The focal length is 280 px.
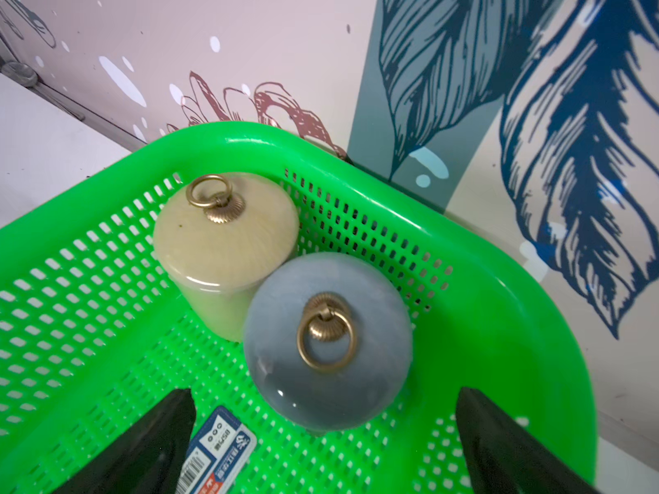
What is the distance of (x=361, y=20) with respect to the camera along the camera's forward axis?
0.524 ft

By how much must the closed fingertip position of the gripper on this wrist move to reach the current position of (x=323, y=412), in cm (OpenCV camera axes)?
(-0.1, 1.3, 1.8)

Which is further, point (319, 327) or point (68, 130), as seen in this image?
point (68, 130)

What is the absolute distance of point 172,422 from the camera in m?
0.084

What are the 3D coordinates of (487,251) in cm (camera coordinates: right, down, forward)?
(8.8, 0.2, 15.8)

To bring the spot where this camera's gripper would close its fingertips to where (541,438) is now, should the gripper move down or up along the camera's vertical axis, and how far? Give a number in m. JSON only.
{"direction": "down", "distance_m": 0.025}

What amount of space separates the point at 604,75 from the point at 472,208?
0.089 m

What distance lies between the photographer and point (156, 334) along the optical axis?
0.204 metres

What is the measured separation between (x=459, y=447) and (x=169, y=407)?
15.2 cm

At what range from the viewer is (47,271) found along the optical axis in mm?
146

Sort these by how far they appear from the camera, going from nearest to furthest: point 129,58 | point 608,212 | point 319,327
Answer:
point 319,327 < point 608,212 < point 129,58

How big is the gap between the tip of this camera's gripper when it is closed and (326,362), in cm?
2.4

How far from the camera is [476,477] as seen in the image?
8.5 centimetres

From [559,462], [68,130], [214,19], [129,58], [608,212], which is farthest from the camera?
[68,130]

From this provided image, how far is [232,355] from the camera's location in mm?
202

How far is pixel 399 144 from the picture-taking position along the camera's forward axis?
0.197m

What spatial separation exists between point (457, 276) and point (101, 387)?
24.1 cm

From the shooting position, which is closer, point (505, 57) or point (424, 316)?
point (505, 57)

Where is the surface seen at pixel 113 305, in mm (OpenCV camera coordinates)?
(-145, 37, 182)

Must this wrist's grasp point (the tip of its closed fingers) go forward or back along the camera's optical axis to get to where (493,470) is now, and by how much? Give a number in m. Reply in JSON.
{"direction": "back", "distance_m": 0.018}

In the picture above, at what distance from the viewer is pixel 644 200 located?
0.494 feet

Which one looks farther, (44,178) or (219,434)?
(44,178)

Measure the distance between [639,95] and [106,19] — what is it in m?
0.402

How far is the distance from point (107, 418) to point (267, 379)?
0.454 feet

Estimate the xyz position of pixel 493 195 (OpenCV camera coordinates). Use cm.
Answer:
(10.9, -3.2, 18.7)

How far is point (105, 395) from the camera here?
0.595 ft

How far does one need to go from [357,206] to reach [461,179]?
75 millimetres
